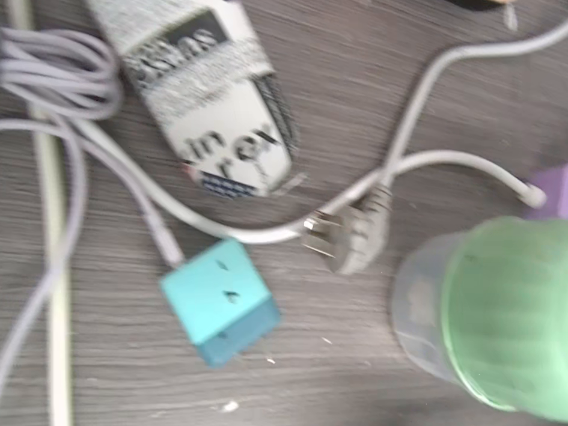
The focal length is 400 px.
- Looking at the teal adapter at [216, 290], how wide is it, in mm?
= 40
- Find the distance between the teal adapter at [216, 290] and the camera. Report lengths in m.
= 0.183
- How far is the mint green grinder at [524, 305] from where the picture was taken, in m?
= 0.153
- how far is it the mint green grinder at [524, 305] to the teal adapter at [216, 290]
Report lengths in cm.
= 12.8
